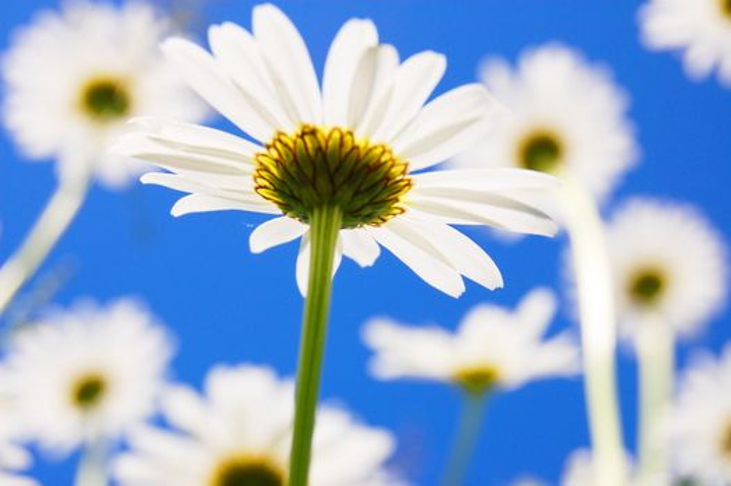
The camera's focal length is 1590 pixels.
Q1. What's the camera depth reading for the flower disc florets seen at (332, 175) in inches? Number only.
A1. 7.6

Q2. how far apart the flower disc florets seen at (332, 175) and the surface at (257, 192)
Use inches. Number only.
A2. 0.4

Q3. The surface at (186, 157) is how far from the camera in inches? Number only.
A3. 7.2

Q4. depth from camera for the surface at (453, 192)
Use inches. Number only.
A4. 7.3

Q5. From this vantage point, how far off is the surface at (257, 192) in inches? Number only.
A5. 7.5

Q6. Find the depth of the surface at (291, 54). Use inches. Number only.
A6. 7.3

